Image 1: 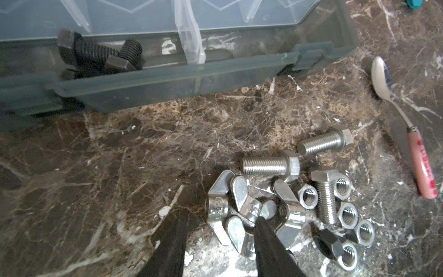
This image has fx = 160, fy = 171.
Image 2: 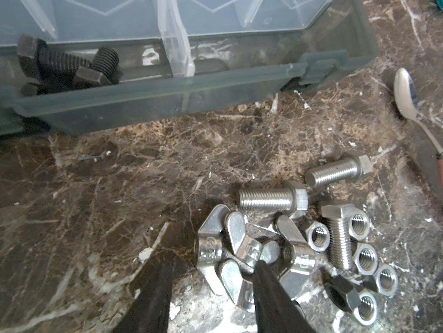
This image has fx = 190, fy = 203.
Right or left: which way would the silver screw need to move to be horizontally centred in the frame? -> Left
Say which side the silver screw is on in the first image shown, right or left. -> Right
